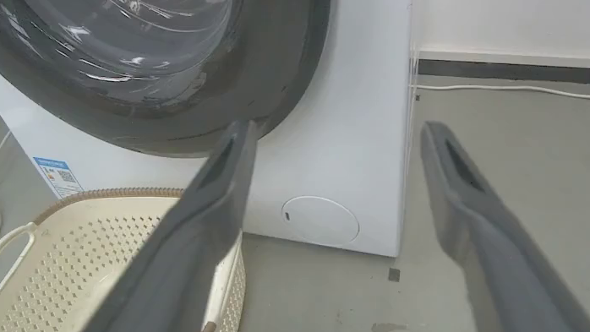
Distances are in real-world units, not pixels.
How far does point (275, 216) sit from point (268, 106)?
0.256 meters

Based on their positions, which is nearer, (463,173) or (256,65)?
(463,173)

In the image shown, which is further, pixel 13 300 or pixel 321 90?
pixel 13 300

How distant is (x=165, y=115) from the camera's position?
0.474m

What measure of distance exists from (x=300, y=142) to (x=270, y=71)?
0.141m

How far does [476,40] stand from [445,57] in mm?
78

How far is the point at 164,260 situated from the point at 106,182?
0.678 m

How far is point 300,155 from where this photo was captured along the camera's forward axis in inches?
20.39

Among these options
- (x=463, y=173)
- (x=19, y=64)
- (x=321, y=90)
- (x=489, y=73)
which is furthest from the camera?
(x=489, y=73)

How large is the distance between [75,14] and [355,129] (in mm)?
371

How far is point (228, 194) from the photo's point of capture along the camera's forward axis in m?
0.090

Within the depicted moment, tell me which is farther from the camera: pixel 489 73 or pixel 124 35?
pixel 489 73

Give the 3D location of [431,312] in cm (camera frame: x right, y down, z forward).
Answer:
(18.6, 20.1, 58.5)

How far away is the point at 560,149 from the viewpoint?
0.752 metres

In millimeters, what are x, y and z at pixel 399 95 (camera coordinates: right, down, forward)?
(105, -71, 412)

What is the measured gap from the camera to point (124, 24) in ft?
1.686

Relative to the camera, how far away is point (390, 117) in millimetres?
435

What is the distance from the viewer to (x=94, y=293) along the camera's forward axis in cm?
66.3

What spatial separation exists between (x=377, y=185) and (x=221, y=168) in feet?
1.429

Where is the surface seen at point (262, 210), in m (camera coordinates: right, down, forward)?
(-0.048, 0.063, 0.622)

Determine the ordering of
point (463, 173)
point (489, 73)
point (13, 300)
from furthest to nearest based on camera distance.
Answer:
point (489, 73) → point (13, 300) → point (463, 173)

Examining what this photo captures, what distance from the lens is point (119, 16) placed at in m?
0.510

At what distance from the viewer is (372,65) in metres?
0.396
